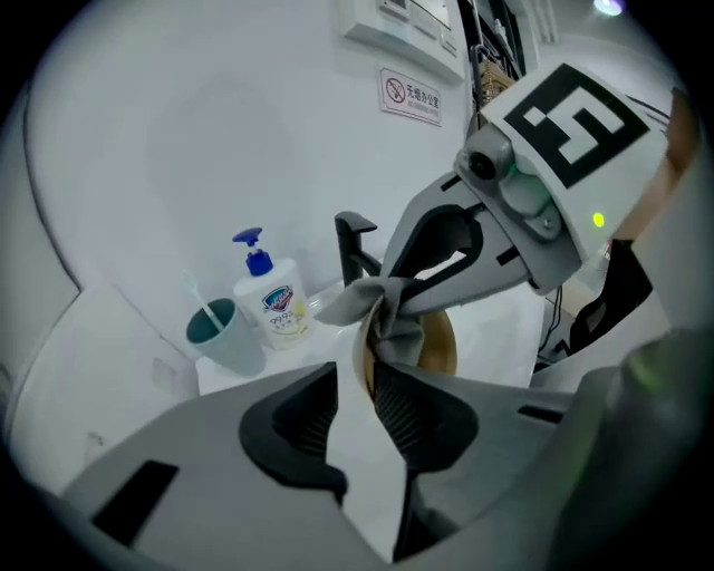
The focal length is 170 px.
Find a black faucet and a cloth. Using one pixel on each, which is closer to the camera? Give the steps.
Black faucet: at (350, 224), depth ≈ 20.9 cm
Cloth: at (395, 338), depth ≈ 13.2 cm
Compare the depths: 13.2 < 20.9
Closer: cloth
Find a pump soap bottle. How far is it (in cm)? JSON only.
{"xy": [273, 294], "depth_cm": 20.7}
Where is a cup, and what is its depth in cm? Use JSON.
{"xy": [234, 348], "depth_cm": 18.4}
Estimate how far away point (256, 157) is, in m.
0.213
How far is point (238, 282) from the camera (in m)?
0.200
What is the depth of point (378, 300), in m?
0.116
